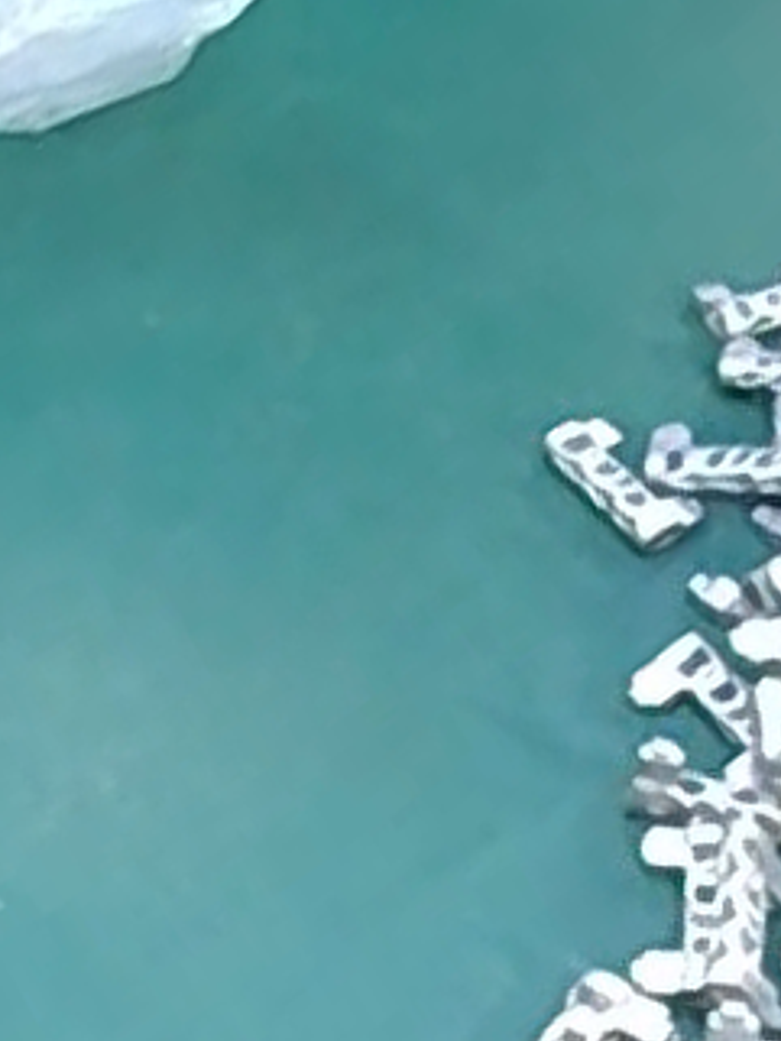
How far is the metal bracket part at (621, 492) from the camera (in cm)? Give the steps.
Opposite edges: (557, 424), (680, 539)
Actual span ~ 3.2 cm
Span in pixels = sqrt((680 - 557)**2 + (539 - 424)**2) = 168 px
Focal length ~ 2040 px
Depth = focal length * actual span / span in pixels = 2040 * 3.2 / 168 = 38.9 cm
